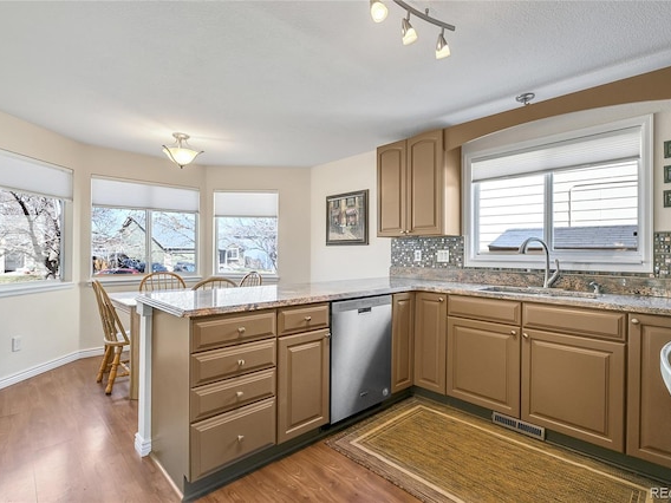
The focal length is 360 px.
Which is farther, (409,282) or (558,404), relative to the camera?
(409,282)

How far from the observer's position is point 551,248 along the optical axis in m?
2.68

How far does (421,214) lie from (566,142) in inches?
47.6

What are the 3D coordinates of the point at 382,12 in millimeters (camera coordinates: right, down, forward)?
(182, -922, 1364)

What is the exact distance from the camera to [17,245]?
11.2 feet

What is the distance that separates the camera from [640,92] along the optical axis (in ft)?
6.92

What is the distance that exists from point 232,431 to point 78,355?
122 inches

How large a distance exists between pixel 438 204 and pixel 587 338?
4.88ft

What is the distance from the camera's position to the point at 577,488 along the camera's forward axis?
172 centimetres

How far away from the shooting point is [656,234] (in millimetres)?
2174

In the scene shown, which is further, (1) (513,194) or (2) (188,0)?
(1) (513,194)

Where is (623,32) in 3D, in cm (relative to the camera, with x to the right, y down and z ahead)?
(145, -111, 174)

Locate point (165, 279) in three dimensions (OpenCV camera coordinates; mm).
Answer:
(-1941, 320, 4163)

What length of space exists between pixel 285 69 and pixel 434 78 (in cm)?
95

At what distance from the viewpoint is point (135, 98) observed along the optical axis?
2705mm

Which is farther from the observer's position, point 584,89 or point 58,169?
point 58,169

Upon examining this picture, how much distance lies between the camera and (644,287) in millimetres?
2184

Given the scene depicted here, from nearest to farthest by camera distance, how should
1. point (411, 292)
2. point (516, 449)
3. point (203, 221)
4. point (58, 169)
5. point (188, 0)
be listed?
point (188, 0) → point (516, 449) → point (411, 292) → point (58, 169) → point (203, 221)

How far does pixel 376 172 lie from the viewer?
12.5ft

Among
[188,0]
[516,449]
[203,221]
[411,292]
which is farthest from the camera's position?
[203,221]

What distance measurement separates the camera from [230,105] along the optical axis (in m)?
2.81

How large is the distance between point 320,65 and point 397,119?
1.03 m

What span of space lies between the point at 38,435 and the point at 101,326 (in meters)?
1.96
